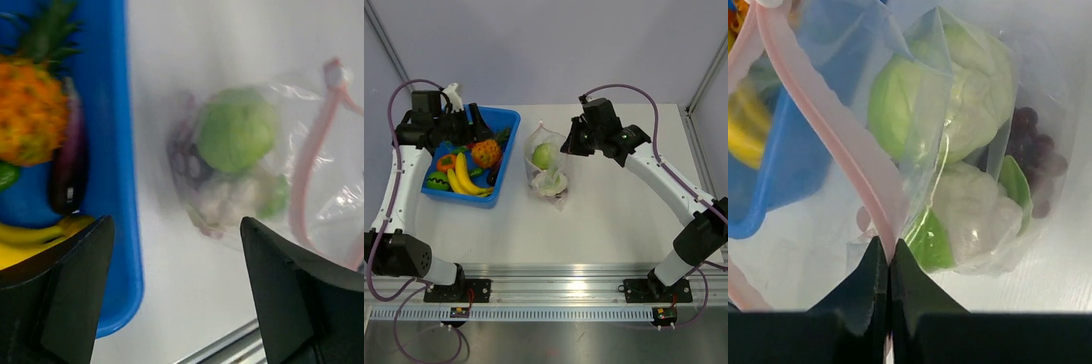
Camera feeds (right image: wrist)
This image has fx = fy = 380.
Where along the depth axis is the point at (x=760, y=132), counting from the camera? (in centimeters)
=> 44.0 cm
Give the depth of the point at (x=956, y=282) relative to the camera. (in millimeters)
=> 398 mm
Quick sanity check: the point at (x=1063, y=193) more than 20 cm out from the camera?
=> yes
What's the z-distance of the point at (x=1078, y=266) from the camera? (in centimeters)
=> 34.5 cm
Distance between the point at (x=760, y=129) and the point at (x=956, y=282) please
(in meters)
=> 0.280 m
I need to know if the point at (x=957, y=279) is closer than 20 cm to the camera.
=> no
